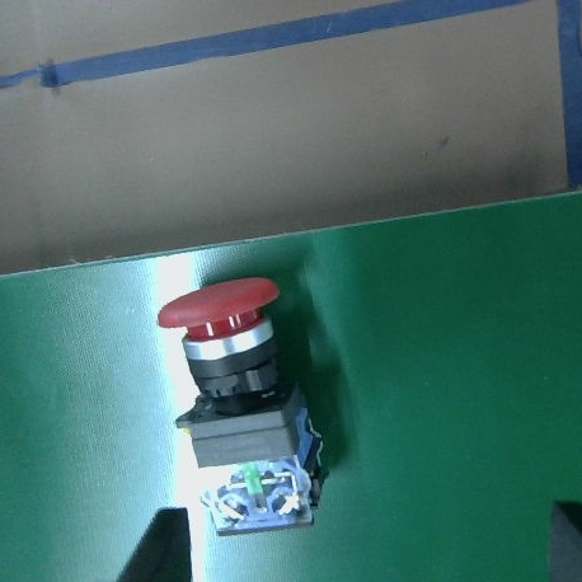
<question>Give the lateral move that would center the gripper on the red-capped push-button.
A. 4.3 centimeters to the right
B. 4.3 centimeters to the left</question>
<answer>B.</answer>
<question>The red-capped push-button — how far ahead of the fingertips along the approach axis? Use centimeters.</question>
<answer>2.8 centimeters</answer>
